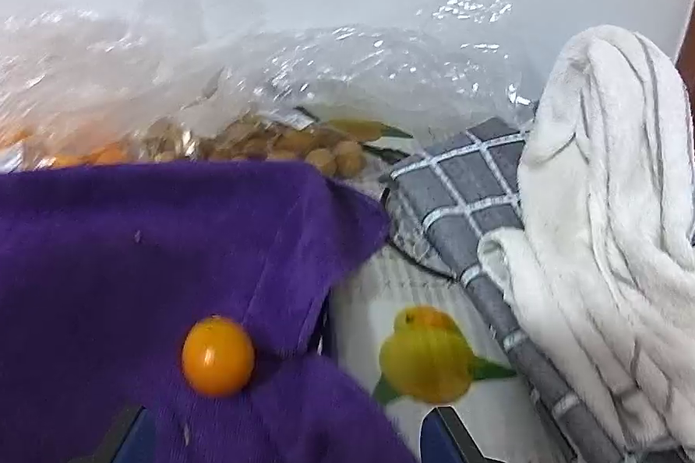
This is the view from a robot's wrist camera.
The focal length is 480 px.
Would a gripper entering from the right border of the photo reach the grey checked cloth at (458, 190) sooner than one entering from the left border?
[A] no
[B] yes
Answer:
B
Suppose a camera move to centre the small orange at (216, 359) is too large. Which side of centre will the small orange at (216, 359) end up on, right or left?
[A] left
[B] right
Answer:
B
